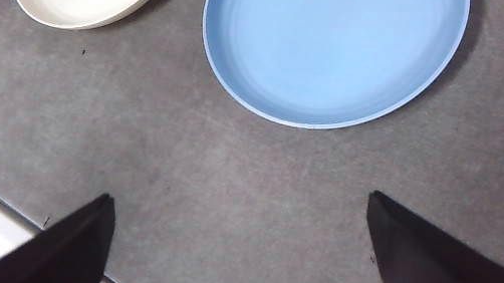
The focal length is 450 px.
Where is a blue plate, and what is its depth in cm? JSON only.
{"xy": [336, 10], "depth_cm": 36.5}
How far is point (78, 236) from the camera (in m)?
0.099
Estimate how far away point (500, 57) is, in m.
0.318
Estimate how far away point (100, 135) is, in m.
0.399
